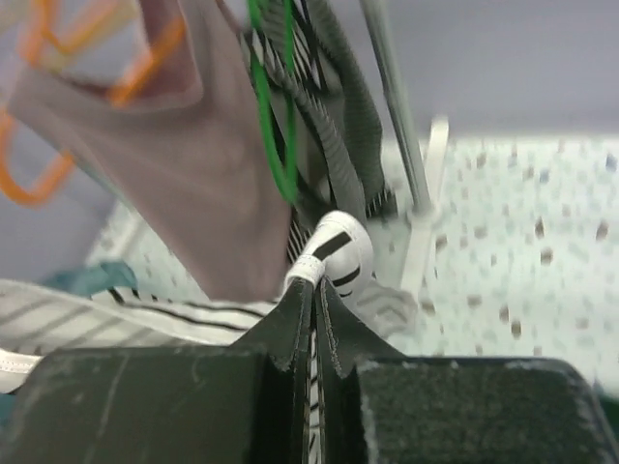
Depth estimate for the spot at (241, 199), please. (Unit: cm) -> roughly 53.0cm
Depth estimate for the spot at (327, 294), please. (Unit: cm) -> roughly 11.6cm
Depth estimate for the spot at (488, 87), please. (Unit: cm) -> roughly 58.8cm
